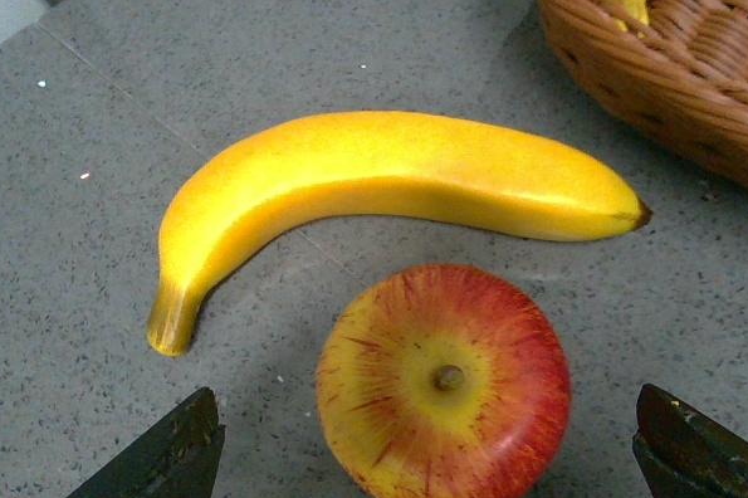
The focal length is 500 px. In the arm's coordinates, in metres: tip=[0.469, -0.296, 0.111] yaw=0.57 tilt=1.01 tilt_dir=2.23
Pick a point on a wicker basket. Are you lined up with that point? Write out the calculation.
Wicker basket: pixel (689, 78)
Spot straight below the gripper: (424, 404)
Error right in the image ≈ 0.088 m
Error up in the image ≈ 0.104 m
Image right, in the arm's axes = (cos(yaw), sin(yaw)) = (cos(0.57), sin(0.57)) = (0.842, 0.540)
Image up, in the arm's axes = (-sin(yaw), cos(yaw)) = (-0.540, 0.842)
Move = error right × image right + error up × image up = 0.088 × (0.842, 0.540) + 0.104 × (-0.540, 0.842) = (0.018, 0.135) m
Goal = tip + move = (0.469, -0.296) + (0.018, 0.135) = (0.487, -0.161) m
Distance to move = √(0.018² + 0.135²) = 0.136 m
Lined up (within 0.02 m)? 0.136 ≥ 0.02, so no
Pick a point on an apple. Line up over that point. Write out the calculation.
Apple: pixel (443, 380)
Spot straight below the gripper: (424, 404)
Error right in the image ≈ 0.005 m
Error up in the image ≈ 0.006 m
Image right, in the arm's axes = (cos(yaw), sin(yaw)) = (cos(0.57), sin(0.57)) = (0.842, 0.540)
Image up, in the arm's axes = (-sin(yaw), cos(yaw)) = (-0.540, 0.842)
Move = error right × image right + error up × image up = 0.005 × (0.842, 0.540) + 0.006 × (-0.540, 0.842) = (0.001, 0.008) m
Goal = tip + move = (0.469, -0.296) + (0.001, 0.008) = (0.470, -0.288) m
Distance to move = √(0.001² + 0.008²) = 0.008 m
Lined up already (within 0.02 m)? 0.008 < 0.02, so yes
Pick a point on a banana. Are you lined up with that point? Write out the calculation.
Banana: pixel (438, 167)
Spot straight below the gripper: (424, 404)
Error right in the image ≈ 0.007 m
Error up in the image ≈ 0.092 m
Image right, in the arm's axes = (cos(yaw), sin(yaw)) = (cos(0.57), sin(0.57)) = (0.842, 0.540)
Image up, in the arm's axes = (-sin(yaw), cos(yaw)) = (-0.540, 0.842)
Move = error right × image right + error up × image up = 0.007 × (0.842, 0.540) + 0.092 × (-0.540, 0.842) = (-0.044, 0.081) m
Goal = tip + move = (0.469, -0.296) + (-0.044, 0.081) = (0.425, -0.215) m
Distance to move = √((-0.044)² + 0.081²) = 0.092 m
Lined up (within 0.02 m)? 0.092 ≥ 0.02, so no
